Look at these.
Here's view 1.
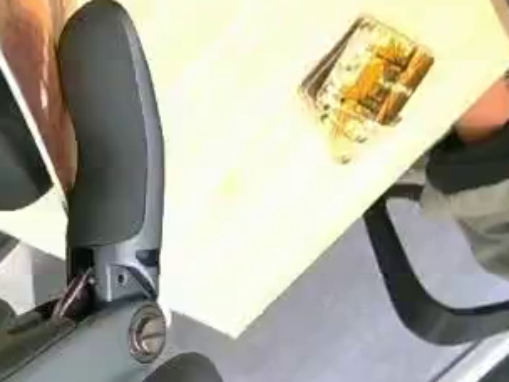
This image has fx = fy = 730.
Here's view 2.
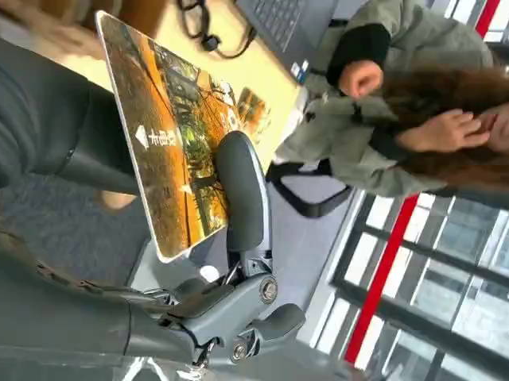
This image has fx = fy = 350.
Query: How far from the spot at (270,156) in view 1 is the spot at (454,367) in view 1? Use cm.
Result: About 291.2 cm
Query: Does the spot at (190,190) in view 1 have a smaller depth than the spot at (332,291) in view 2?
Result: Yes
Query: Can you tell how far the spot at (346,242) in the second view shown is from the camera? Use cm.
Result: About 345.2 cm
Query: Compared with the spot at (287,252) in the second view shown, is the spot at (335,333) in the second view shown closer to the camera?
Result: No
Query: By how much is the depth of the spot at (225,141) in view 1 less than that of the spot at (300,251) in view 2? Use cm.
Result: 233.6 cm
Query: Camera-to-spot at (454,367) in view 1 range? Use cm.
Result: About 319.0 cm
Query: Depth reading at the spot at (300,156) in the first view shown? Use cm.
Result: About 48.5 cm
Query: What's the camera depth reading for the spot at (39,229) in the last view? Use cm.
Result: About 107.5 cm
